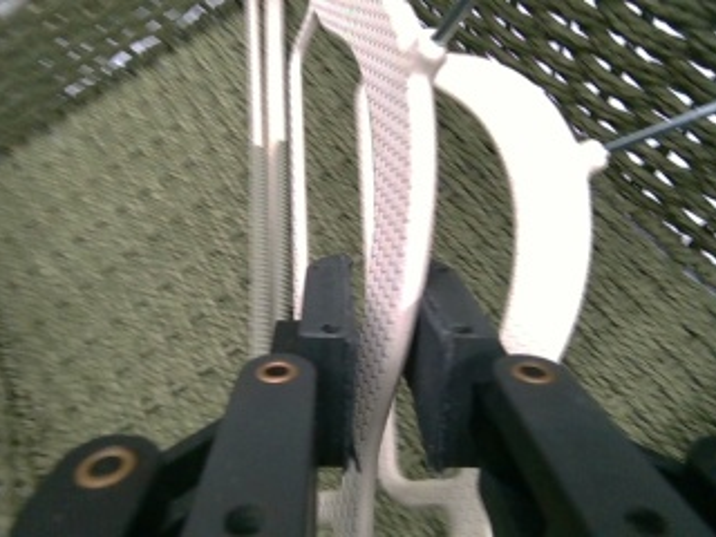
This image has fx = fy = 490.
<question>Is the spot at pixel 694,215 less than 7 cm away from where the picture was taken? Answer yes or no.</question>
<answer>no</answer>
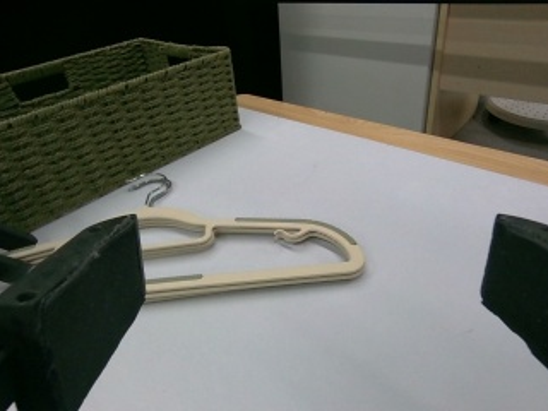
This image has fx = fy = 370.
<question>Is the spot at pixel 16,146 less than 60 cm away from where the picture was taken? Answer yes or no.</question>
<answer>yes</answer>
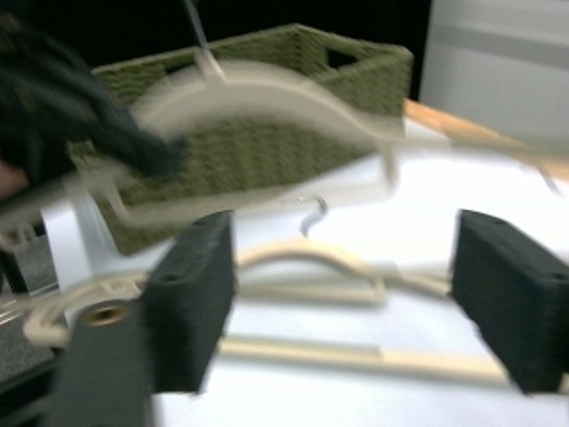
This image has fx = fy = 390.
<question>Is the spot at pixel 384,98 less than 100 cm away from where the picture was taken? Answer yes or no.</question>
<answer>yes</answer>
